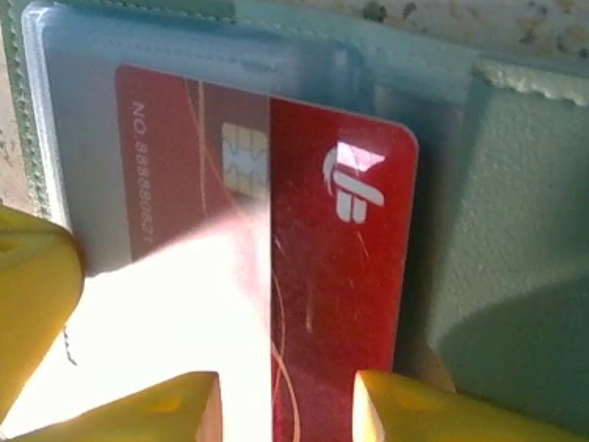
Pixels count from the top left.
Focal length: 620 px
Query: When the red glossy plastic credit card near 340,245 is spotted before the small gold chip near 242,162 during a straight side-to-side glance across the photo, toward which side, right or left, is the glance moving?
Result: left
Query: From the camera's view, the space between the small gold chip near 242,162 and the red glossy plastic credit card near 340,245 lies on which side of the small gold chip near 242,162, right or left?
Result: right
